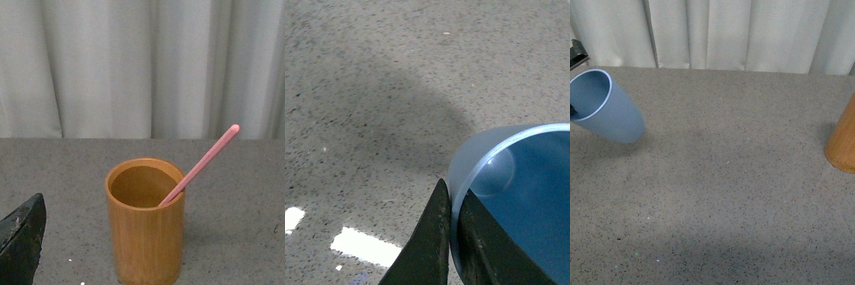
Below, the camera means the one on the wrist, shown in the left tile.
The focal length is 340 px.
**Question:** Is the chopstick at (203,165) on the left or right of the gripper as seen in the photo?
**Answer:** right

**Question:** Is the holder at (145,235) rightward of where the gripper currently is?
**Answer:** Nope.

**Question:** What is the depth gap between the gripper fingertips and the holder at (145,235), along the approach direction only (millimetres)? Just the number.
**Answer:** 157

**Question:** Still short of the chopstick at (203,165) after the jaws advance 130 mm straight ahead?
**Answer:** Yep.

